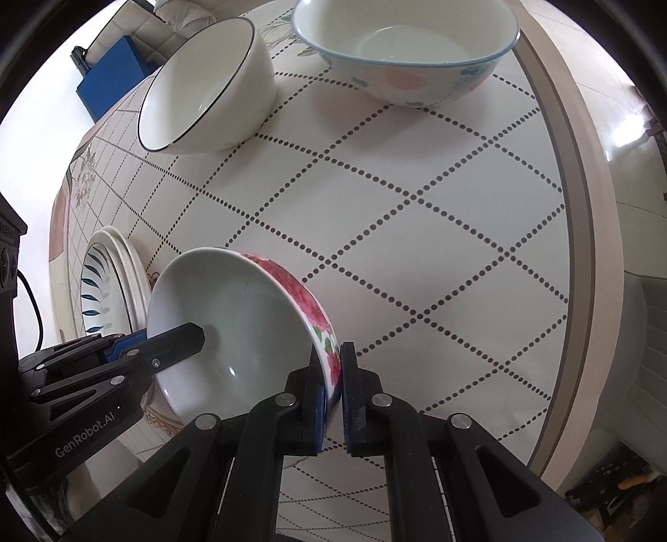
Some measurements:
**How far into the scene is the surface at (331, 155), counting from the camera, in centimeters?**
14.6 cm

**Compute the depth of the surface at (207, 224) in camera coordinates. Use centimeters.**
18.2 cm

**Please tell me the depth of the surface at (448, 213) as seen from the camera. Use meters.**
0.129 m

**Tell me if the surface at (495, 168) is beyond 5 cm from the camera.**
Yes

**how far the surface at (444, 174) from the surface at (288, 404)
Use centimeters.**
13.7 cm

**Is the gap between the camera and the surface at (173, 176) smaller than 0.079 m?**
No

